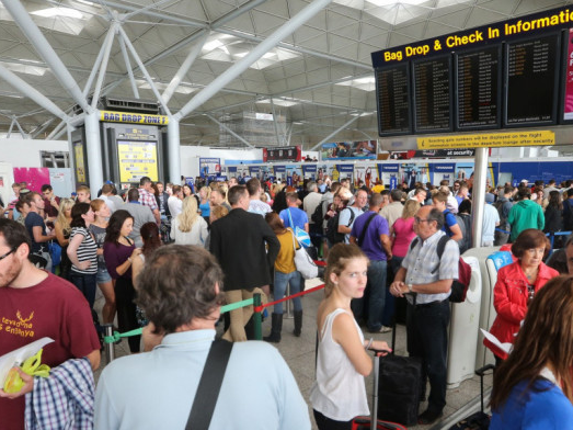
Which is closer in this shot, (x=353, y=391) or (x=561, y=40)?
(x=353, y=391)

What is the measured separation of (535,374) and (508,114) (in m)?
3.32

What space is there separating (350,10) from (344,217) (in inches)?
446

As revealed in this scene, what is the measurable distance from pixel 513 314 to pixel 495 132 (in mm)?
2254

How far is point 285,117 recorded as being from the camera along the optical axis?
33.1 metres

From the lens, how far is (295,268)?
4503mm

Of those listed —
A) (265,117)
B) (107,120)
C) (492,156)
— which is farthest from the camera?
(265,117)

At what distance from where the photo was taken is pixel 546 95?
3.60 metres

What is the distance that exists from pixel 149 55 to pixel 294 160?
9516mm

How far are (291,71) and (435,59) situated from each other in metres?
18.0

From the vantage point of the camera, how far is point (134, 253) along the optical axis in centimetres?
327

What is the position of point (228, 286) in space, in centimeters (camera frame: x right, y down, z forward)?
(-59, 73, 385)

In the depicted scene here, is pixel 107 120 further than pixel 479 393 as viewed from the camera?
Yes

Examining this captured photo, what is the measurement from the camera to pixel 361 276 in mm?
2116

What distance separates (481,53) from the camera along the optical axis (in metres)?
3.99

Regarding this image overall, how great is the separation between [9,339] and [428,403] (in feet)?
9.39

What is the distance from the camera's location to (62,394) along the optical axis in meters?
1.60

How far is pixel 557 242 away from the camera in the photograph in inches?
336

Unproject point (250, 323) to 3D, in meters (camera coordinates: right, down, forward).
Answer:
(-0.42, 1.27, 4.45)

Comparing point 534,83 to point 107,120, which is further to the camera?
point 107,120

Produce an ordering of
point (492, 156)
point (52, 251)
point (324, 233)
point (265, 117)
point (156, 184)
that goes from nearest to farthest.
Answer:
point (52, 251) < point (324, 233) < point (156, 184) < point (492, 156) < point (265, 117)

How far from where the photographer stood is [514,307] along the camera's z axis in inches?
96.0

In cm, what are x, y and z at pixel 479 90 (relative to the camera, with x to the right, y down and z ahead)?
(207, -134, 406)
